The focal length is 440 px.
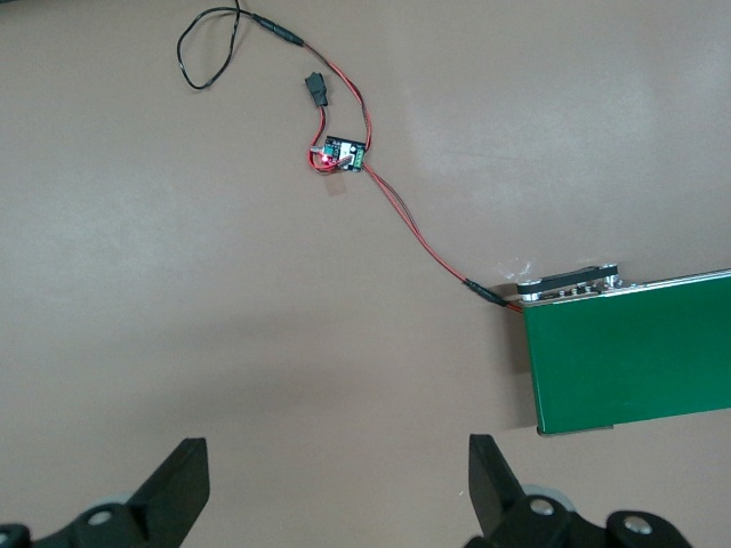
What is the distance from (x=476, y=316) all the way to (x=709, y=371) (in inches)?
10.04

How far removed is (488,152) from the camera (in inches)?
21.00

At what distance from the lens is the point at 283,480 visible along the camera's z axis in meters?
0.596

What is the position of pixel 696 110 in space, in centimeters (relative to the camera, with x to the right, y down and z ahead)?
(38.4, -19.8, 51.5)

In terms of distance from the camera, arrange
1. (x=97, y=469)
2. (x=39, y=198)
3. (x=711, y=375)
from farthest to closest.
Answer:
(x=97, y=469), (x=39, y=198), (x=711, y=375)

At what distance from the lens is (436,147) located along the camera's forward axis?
0.536 metres

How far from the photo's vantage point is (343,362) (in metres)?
0.573

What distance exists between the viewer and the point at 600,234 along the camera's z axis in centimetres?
53.7

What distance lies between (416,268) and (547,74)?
27.7cm

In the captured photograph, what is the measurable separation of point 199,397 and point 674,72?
0.711m

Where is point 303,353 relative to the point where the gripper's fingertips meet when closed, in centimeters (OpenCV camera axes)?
(-7.5, 3.4, 41.0)

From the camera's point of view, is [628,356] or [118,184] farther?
[118,184]

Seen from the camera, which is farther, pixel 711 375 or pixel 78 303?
pixel 78 303

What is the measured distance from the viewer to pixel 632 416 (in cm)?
48.9

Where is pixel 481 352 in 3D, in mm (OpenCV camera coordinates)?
(143, 93, 562)

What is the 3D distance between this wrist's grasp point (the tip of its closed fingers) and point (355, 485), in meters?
0.479

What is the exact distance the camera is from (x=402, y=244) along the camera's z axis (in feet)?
1.809

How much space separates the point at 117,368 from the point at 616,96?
0.718 m

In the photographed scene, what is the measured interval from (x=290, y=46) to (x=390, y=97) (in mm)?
135

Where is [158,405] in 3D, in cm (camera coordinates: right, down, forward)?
(-28.4, 17.1, 59.3)

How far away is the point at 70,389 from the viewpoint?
23.51 inches

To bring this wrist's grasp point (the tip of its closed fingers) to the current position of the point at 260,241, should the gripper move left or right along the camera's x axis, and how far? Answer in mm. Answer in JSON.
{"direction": "left", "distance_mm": 126}

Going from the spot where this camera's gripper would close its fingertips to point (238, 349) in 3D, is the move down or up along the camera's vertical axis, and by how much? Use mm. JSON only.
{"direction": "down", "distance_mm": 31}

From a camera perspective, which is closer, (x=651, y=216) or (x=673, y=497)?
(x=651, y=216)

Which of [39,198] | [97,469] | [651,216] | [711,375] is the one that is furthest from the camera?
[97,469]

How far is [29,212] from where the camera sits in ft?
1.873

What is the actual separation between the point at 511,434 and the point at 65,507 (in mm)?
624
